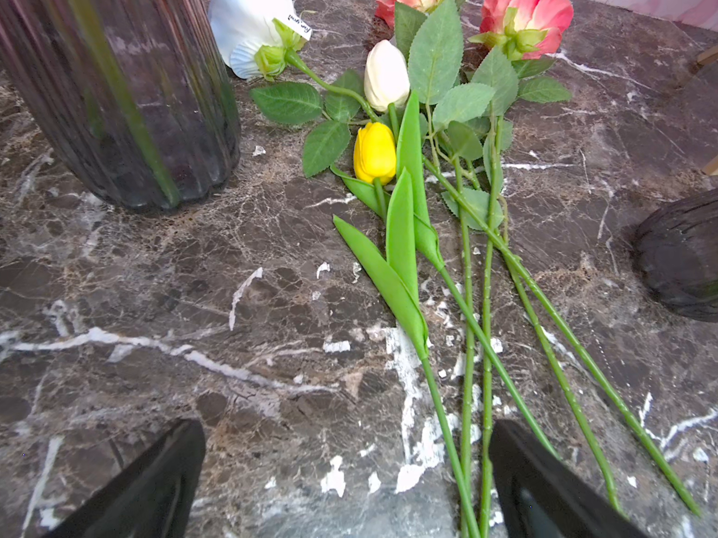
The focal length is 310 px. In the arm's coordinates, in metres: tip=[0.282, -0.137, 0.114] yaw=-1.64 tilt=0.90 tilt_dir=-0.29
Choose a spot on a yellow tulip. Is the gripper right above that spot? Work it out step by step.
Yellow tulip: pixel (376, 147)
Where the gripper would land: (301, 419)
Gap right in the picture ≈ 0.043 m
Gap up in the picture ≈ 0.173 m
Picture right, in the arm's axes = (cos(yaw), sin(yaw)) = (cos(-1.64), sin(-1.64)) = (-0.069, -0.998)
Picture up, in the arm's axes = (-sin(yaw), cos(yaw)) = (0.998, -0.069)
Move = gap right · picture right + gap up · picture up = 0.043 · (-0.069, -0.998) + 0.173 · (0.998, -0.069) = (0.170, -0.055) m
Target = tip + move = (0.282, -0.137) + (0.170, -0.055) = (0.452, -0.192) m
Length of the move = √(0.170² + (-0.055)²) = 0.179 m
Lined up (within 0.02 m)? 0.179 ≥ 0.02, so no
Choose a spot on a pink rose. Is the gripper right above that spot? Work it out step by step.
Pink rose: pixel (530, 34)
Where the gripper would land: (301, 419)
Gap right in the picture ≈ 0.192 m
Gap up in the picture ≈ 0.306 m
Picture right, in the arm's axes = (cos(yaw), sin(yaw)) = (cos(-1.64), sin(-1.64)) = (-0.069, -0.998)
Picture up, in the arm's axes = (-sin(yaw), cos(yaw)) = (0.998, -0.069)
Move = gap right · picture right + gap up · picture up = 0.192 · (-0.069, -0.998) + 0.306 · (0.998, -0.069) = (0.292, -0.213) m
Target = tip + move = (0.282, -0.137) + (0.292, -0.213) = (0.574, -0.350) m
Length of the move = √(0.292² + (-0.213)²) = 0.361 m
Lined up (within 0.02 m)? 0.361 ≥ 0.02, so no
